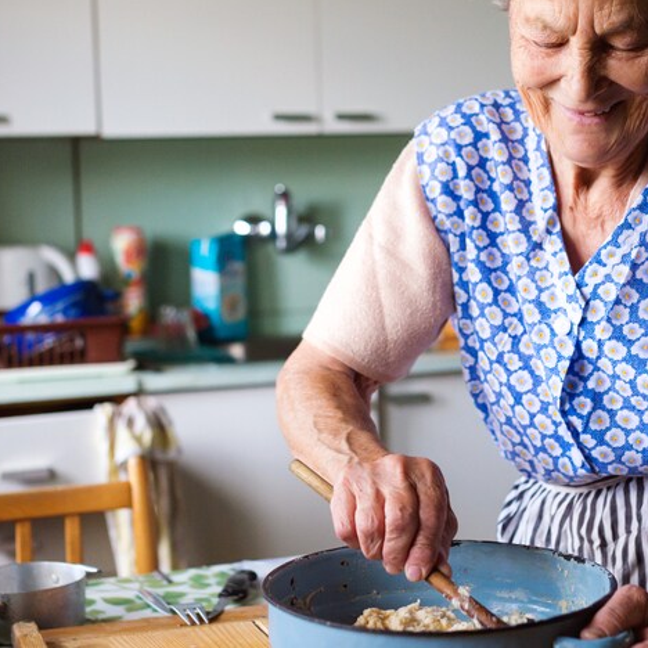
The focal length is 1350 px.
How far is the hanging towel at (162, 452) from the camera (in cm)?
254.3
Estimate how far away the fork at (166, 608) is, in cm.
127.1
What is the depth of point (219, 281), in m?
3.07
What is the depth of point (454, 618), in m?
1.04
